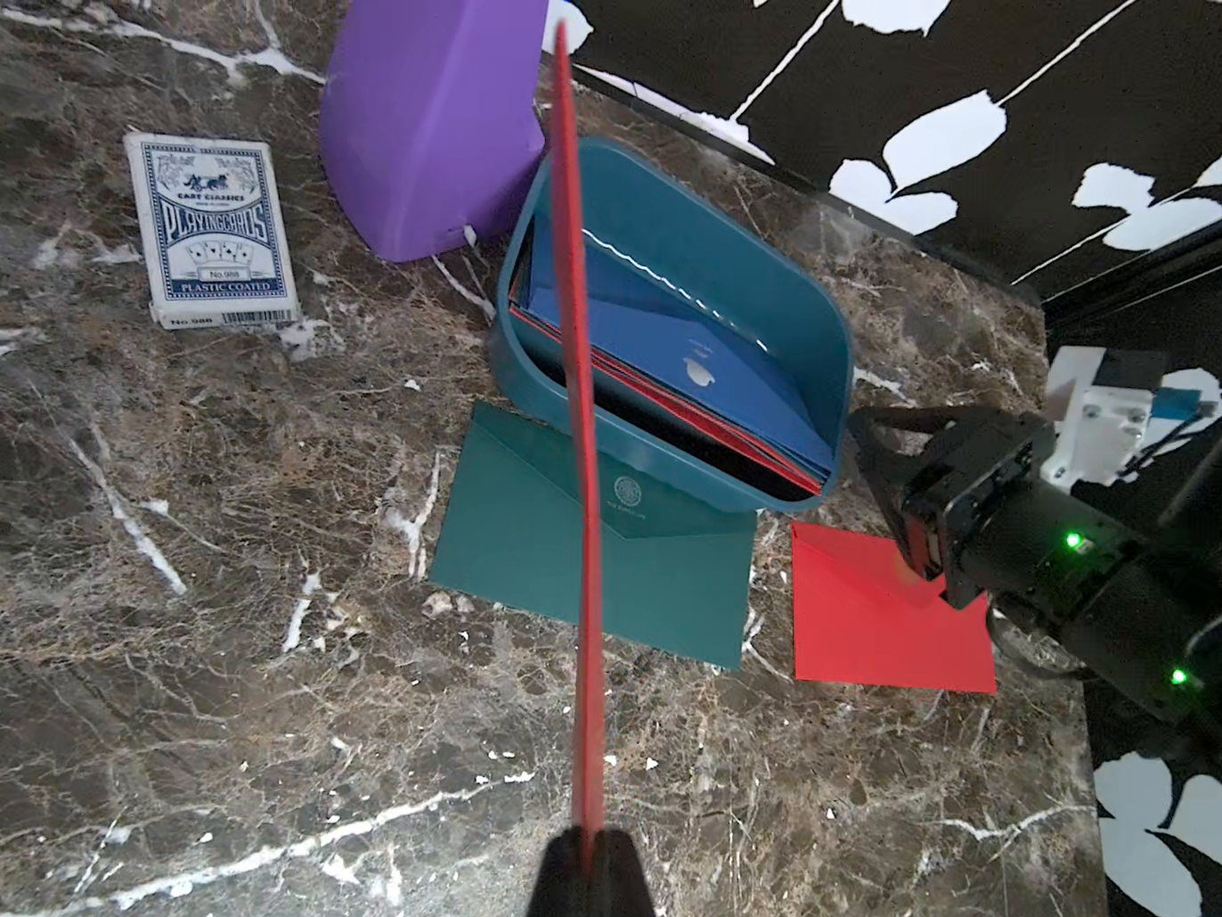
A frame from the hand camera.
Q: Scanning the image column by column from right to left, which do you reach first, the green envelope or the card pack?
[A] the card pack
[B] the green envelope
A: [B] the green envelope
Q: If a laser pointer held at the green envelope put its dot on the card pack, in which direction across the image was it shining, right or left?
[A] right
[B] left
A: [B] left
Q: Compared with the green envelope, does the card pack have more room between it and the photo's top edge?
[A] yes
[B] no
A: [B] no
